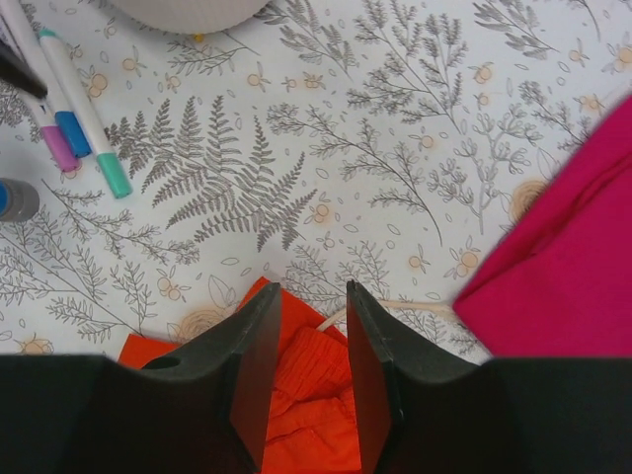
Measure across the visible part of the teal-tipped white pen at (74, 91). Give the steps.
True size: about 12.8 cm
Edge pixels: (44, 28), (123, 196)
Size in the image = sqrt((123 - 44)^2 + (196 - 28)^2) = 186 px
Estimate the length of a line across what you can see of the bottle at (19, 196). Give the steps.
True size: about 2.7 cm
Edge pixels: (19, 181), (19, 220)
Size in the image = 220 - 181 = 39 px
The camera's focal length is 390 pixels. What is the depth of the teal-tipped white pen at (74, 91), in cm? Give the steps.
Distance from the camera = focal length * true size / size in the image = 390 * 12.8 / 186 = 26.8 cm
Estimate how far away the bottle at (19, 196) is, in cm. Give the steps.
Distance from the camera = focal length * true size / size in the image = 390 * 2.7 / 39 = 27.0 cm
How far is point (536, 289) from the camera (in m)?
0.269
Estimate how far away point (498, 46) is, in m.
0.292
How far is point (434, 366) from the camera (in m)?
0.071
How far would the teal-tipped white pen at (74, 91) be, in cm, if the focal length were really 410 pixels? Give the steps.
Distance from the camera = focal length * true size / size in the image = 410 * 12.8 / 186 = 28.2 cm
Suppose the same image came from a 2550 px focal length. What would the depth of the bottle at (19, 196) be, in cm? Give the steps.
Distance from the camera = focal length * true size / size in the image = 2550 * 2.7 / 39 = 176.5 cm
